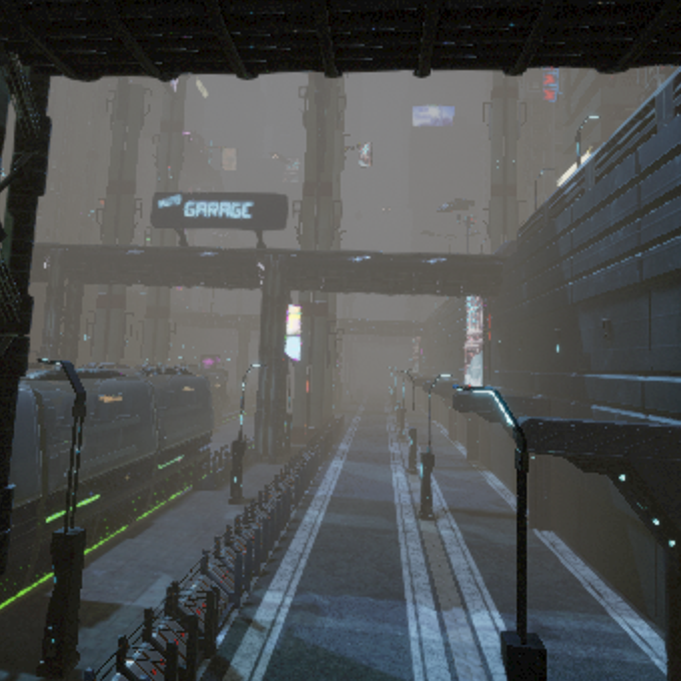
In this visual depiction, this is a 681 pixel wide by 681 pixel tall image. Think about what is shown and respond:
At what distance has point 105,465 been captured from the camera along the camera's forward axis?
21247mm

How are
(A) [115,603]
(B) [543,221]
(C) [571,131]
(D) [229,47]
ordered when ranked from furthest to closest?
(C) [571,131]
(B) [543,221]
(A) [115,603]
(D) [229,47]

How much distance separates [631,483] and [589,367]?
832 cm

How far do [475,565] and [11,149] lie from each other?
59.6 meters

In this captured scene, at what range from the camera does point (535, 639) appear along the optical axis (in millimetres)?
8870

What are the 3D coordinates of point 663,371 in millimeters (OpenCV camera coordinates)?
(7930, 655, 16784)

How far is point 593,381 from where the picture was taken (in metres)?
20.7

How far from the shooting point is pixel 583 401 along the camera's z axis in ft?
73.6

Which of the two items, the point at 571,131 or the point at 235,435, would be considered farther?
the point at 571,131

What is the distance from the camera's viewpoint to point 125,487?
21318 mm

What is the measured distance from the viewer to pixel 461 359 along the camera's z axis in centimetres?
5535

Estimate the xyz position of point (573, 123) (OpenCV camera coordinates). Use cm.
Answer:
(2289, -2177, 6368)

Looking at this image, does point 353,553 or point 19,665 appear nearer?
point 19,665

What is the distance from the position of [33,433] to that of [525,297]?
22191mm

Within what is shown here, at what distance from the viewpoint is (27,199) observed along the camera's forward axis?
9890 millimetres

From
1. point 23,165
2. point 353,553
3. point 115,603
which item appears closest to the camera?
point 23,165

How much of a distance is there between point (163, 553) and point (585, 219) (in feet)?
56.7

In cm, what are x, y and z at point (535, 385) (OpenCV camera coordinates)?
(814, 173, 2825)

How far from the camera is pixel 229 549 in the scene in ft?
58.7

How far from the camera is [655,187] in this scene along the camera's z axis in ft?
52.7

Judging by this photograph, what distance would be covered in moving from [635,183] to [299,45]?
41.5 ft

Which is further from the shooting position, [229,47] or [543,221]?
[543,221]

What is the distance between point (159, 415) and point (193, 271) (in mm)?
12839
